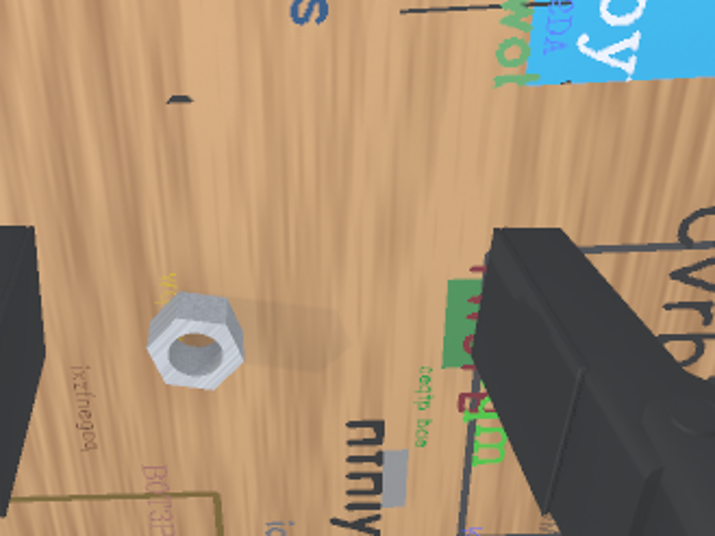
straight-line distance the nut @ 196,359 to the spot at pixel 405,5: 9.4 centimeters
straight-line distance the spot at pixel 127,350 to the spot at pixel 183,120: 6.3 centimeters
straight-line distance the spot at pixel 694,53 to the spot at pixel 109,66: 11.5 centimeters
sensor-to-nut @ 196,359 distance: 20.0 centimeters
the spot at pixel 127,350 distance to camera: 20.2 centimeters
